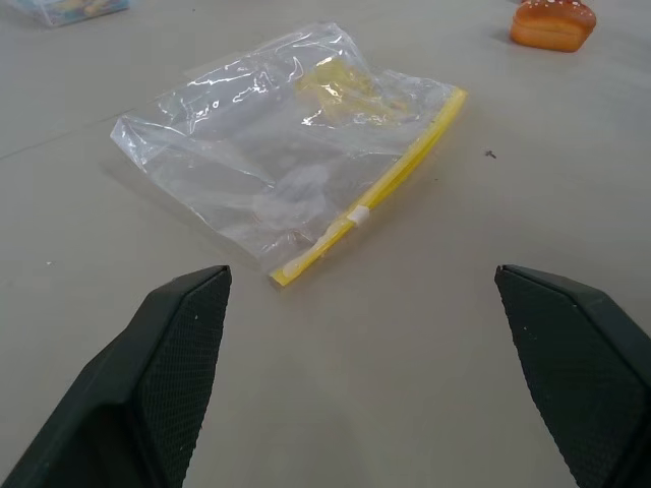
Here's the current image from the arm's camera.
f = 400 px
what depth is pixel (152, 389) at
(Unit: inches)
About 2.4 in from the camera.

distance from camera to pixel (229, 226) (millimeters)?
The depth is 208 mm.

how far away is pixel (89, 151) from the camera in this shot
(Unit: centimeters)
Its depth is about 24.6 cm.

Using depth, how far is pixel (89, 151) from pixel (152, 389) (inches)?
9.3 in or so.

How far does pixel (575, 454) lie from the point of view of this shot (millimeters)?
71 mm, roughly.

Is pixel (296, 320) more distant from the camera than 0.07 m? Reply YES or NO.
YES.

